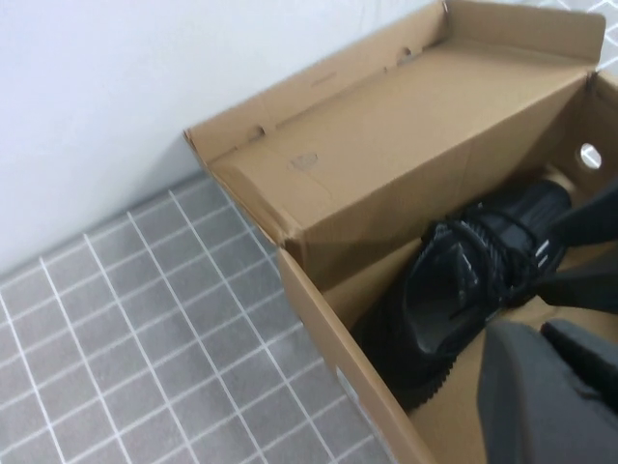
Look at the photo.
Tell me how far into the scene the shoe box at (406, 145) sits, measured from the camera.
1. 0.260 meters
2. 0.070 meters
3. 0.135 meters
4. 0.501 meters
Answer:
4
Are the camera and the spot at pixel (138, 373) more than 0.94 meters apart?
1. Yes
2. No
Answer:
2
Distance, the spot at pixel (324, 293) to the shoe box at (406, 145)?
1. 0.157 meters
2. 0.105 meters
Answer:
1
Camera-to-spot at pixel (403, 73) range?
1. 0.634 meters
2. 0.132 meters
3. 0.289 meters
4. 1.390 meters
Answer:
1
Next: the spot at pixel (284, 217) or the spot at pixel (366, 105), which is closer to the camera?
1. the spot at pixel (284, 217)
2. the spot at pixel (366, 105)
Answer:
1
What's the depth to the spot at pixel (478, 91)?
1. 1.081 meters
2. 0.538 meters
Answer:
2
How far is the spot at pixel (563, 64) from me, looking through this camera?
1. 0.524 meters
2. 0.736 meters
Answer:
1
